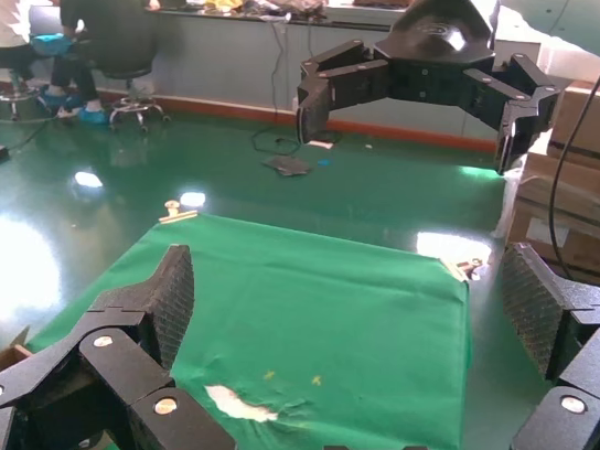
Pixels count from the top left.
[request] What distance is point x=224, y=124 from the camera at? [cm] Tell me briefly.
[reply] Somewhere near 347cm.
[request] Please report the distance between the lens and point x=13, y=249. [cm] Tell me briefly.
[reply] Approximately 215cm.
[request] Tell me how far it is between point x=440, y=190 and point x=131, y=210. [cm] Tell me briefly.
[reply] About 164cm apart.
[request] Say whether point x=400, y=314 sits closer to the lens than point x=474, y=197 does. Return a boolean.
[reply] True
